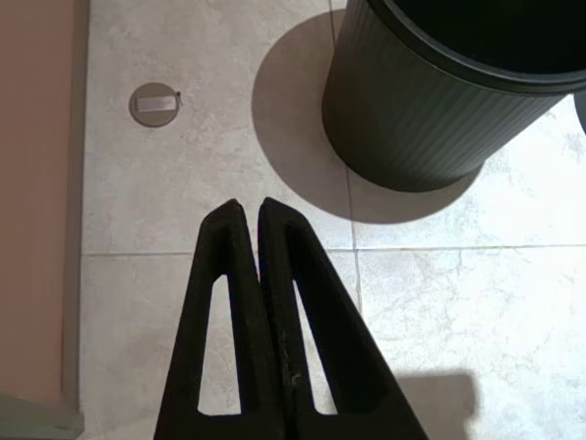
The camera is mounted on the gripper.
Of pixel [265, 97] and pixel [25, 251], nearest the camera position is pixel [25, 251].
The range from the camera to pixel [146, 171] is 29 in.
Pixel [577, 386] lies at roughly 28 in from the camera.
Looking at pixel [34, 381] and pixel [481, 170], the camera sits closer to pixel [34, 381].
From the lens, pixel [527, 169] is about 32 in away.
